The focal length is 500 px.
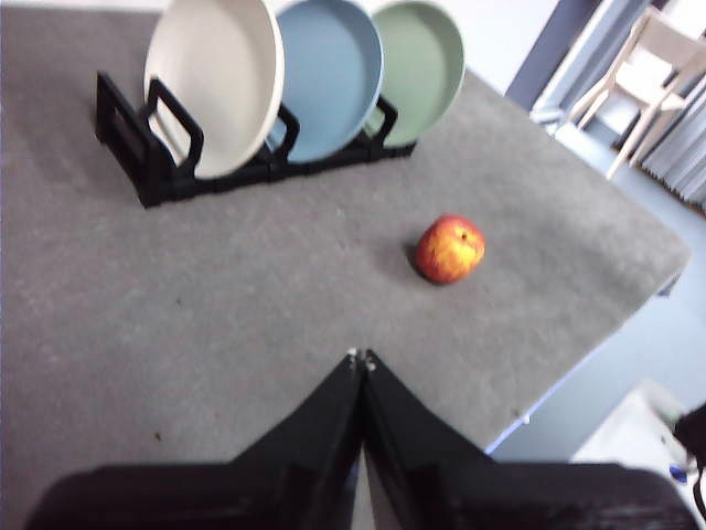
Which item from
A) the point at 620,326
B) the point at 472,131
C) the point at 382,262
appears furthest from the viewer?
the point at 472,131

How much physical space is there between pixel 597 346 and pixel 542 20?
1.234 m

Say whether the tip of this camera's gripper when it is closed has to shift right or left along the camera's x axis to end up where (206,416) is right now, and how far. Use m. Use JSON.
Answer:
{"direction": "left", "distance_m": 0.116}

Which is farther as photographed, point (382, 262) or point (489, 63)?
point (489, 63)

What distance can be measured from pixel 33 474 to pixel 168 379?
0.101m

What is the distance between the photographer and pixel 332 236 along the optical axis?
0.558 metres

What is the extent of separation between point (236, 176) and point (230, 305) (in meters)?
0.164

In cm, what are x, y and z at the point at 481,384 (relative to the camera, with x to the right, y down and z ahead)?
(11.8, 11.7, 49.4)

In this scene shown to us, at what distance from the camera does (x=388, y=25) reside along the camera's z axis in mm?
691

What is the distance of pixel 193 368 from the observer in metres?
0.398

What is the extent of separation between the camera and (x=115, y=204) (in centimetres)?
49.1

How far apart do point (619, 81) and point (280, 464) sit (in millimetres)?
3106

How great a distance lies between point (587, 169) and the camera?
937 millimetres

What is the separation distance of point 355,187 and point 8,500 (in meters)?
0.464

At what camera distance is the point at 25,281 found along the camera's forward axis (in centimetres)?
40.5

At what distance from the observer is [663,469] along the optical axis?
0.497m

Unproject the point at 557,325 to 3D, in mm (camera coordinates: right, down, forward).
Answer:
(234, 71, 599)

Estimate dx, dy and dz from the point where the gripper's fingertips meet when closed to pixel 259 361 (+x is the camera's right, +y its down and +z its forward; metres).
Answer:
(-0.085, 0.054, 0.288)

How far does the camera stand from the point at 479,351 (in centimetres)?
52.3

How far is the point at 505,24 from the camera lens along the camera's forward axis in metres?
1.381

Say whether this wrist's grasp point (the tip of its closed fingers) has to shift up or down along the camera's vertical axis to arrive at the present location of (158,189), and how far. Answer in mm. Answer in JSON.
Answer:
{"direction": "up", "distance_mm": 102}

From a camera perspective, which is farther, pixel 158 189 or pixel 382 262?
pixel 382 262

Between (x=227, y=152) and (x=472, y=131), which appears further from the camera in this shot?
(x=472, y=131)

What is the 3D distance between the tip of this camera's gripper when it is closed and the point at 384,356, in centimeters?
34.5

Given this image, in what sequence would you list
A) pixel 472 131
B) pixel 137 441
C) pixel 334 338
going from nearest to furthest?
pixel 137 441 < pixel 334 338 < pixel 472 131

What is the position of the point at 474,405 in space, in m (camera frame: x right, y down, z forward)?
(0.107, 0.132, 0.474)

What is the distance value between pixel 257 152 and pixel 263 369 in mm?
267
